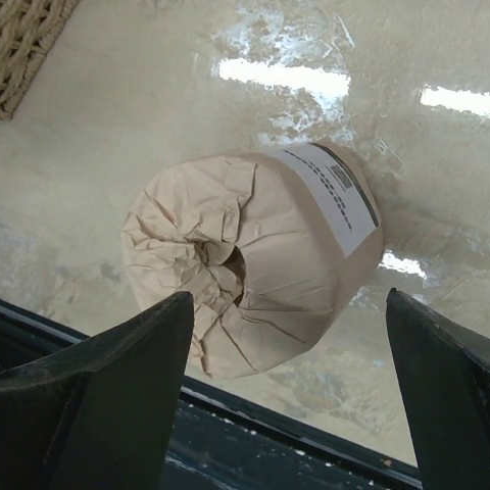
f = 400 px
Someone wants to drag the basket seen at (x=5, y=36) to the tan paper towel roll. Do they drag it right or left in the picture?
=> right
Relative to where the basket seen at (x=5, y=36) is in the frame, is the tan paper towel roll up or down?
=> down
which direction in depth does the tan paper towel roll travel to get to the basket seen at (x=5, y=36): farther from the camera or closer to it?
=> farther
